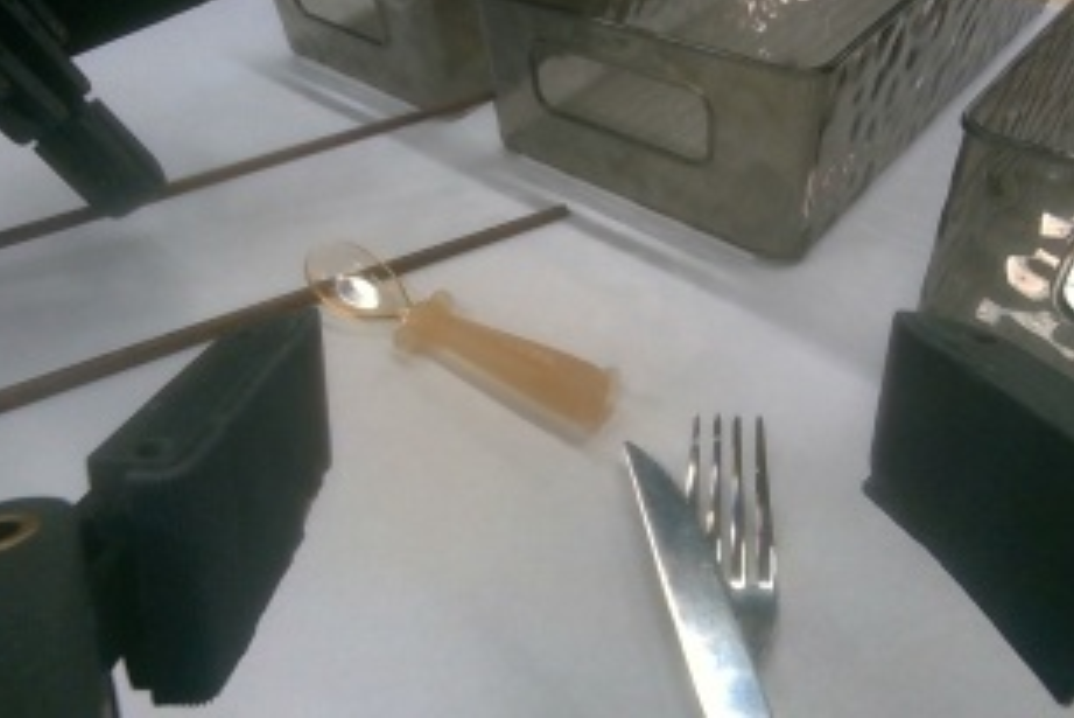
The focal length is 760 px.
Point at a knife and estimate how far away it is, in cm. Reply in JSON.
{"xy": [718, 663], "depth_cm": 17.5}
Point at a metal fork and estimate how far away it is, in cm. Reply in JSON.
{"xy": [725, 488], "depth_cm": 21.3}
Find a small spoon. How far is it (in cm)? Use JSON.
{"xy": [533, 376], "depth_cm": 24.1}
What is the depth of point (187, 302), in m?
0.30
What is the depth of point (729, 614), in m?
0.18
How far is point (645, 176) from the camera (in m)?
0.29
